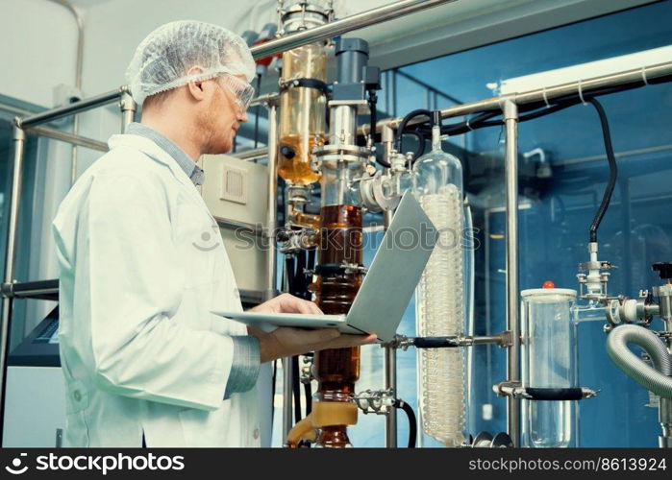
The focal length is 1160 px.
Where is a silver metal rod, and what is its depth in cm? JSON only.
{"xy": [511, 255], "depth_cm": 257.0}
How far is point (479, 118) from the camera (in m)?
2.774
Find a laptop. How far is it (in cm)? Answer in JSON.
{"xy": [376, 281], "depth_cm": 200.0}
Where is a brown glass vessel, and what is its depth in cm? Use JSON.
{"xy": [336, 302], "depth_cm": 261.2}
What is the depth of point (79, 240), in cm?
205.3
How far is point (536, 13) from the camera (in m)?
3.114
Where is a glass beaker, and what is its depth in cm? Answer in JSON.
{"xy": [548, 367], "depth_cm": 240.4}
